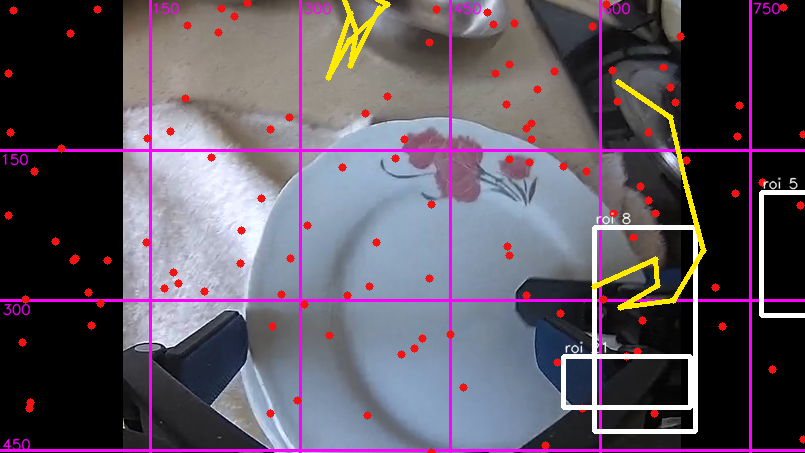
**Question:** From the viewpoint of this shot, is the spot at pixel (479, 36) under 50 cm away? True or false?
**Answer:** True

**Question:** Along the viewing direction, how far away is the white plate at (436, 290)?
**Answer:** Roughly 16.9 cm

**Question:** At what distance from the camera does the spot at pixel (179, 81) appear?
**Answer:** Roughly 23.6 cm

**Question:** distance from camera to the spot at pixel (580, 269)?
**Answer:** Roughly 19.2 cm

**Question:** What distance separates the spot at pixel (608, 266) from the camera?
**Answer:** Roughly 19.6 cm

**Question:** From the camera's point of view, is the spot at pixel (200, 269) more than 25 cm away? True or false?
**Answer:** False

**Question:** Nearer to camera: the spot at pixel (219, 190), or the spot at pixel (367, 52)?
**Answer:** The spot at pixel (219, 190)

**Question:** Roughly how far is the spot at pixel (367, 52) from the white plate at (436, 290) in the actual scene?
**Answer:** Roughly 19.0 cm

